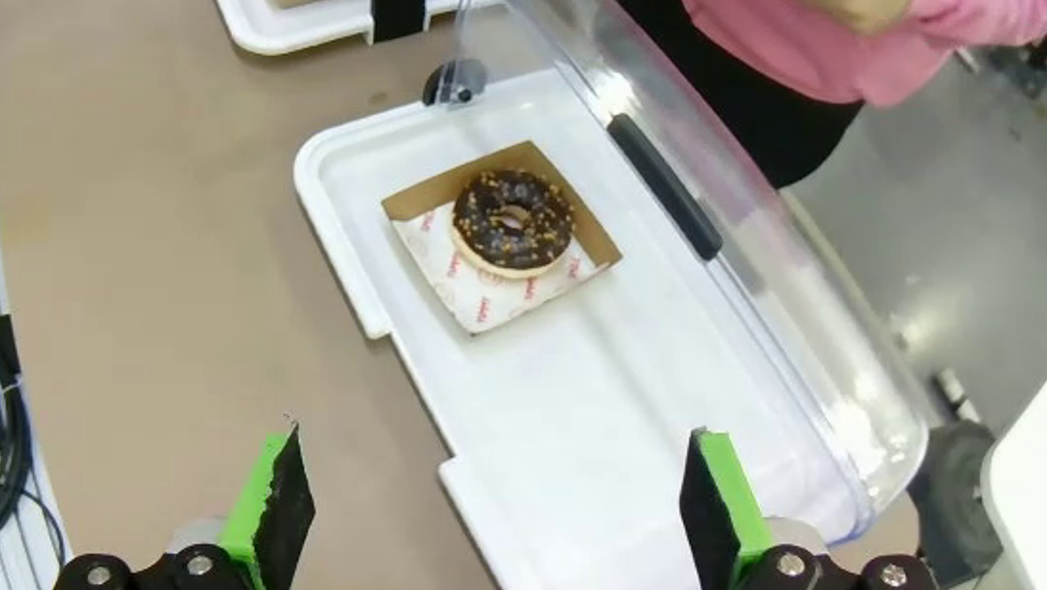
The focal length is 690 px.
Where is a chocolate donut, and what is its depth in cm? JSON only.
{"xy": [512, 221], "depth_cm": 52.5}
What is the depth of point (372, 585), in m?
0.407
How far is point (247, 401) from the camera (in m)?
0.454
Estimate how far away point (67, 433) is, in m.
0.417
